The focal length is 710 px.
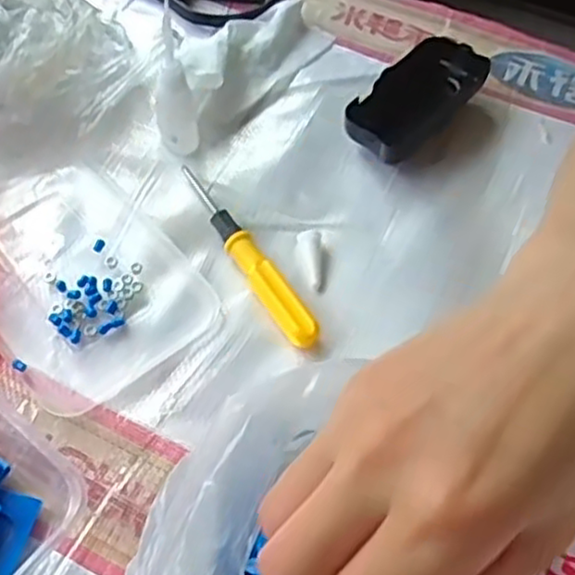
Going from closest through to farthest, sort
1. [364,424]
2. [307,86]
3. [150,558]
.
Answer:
1. [364,424]
2. [150,558]
3. [307,86]

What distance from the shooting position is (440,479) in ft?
0.593

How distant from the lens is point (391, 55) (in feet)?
1.769

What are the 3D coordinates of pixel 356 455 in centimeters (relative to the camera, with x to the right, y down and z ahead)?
(1.9, 4.6, 19.6)

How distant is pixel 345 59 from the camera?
1.742 ft

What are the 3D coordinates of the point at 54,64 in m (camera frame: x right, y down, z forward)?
(-0.157, -0.149, 0.472)

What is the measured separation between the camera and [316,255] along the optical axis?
425 millimetres

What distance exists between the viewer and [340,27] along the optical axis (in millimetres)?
553

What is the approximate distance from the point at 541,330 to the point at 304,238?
9.04 inches

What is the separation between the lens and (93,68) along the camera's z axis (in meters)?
0.473

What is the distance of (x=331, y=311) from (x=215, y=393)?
0.086m

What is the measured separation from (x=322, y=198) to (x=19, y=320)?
20.2 centimetres

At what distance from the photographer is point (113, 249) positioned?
0.422 metres

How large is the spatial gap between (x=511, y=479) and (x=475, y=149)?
14.24 inches

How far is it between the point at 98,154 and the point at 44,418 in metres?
0.188

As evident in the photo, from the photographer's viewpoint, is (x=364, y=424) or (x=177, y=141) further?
(x=177, y=141)

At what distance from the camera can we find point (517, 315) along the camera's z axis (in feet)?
0.713

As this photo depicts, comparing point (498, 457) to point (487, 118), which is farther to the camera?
point (487, 118)

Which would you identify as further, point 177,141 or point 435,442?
point 177,141

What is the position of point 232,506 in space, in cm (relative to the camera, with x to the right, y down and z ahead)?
(-2.0, 7.8, 25.1)

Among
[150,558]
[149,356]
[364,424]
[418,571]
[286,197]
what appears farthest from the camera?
[286,197]

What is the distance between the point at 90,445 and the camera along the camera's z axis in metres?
0.362

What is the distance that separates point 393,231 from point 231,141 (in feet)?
0.410
